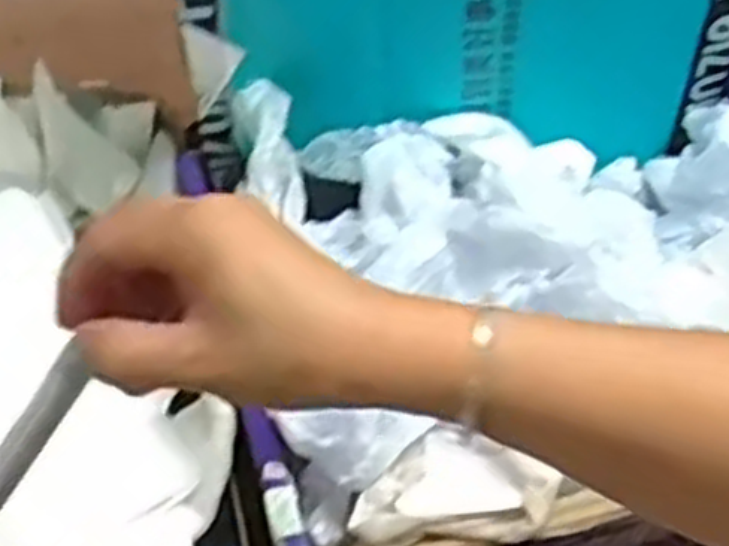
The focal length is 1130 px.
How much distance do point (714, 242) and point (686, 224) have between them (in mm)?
63

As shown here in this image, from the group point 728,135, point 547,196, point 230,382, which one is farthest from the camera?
point 728,135

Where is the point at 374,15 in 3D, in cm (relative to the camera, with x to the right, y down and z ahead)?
(0.8, -14.8, 67.8)

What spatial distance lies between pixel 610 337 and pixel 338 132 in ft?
1.21

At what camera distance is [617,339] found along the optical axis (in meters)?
0.39

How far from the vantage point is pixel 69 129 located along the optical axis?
808 mm

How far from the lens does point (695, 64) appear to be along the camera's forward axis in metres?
0.77

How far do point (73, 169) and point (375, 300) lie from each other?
46.2 centimetres

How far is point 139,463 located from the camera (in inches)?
24.64

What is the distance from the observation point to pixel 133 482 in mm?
620

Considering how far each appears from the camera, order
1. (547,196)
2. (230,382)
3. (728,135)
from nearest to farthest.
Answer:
(230,382) < (547,196) < (728,135)

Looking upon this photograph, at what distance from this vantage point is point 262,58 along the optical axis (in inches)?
27.06

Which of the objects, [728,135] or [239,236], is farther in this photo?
[728,135]

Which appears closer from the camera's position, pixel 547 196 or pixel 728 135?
pixel 547 196

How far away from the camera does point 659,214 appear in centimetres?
78.9

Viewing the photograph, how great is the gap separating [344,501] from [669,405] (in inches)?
10.98

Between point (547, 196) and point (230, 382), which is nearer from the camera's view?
point (230, 382)

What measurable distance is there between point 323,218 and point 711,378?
0.35 m

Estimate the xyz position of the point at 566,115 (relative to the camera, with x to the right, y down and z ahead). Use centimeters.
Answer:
(13.6, -10.4, 75.7)

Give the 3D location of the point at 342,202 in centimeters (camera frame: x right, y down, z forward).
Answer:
(-1.2, -4.2, 70.4)

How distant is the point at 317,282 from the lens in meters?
0.40

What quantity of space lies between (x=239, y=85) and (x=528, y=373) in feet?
1.20

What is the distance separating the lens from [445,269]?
0.64 metres
